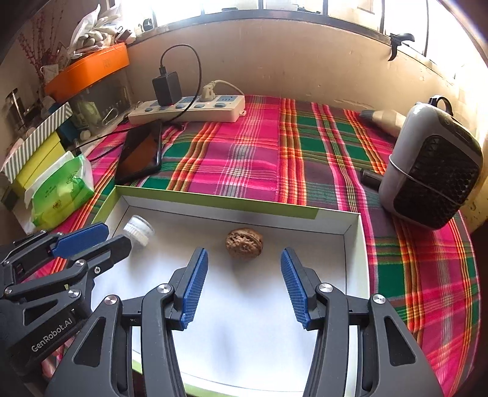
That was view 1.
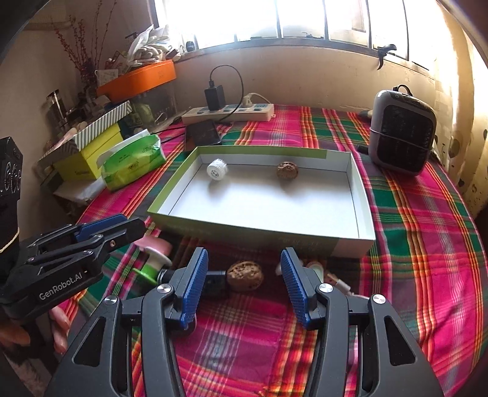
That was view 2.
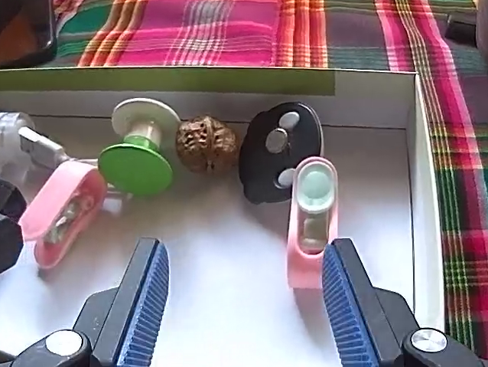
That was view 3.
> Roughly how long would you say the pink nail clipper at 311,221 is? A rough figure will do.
0.05 m
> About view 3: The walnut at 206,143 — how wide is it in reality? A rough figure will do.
0.03 m
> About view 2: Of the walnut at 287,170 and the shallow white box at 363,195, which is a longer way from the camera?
The walnut
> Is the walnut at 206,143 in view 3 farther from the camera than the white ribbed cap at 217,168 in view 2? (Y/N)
N
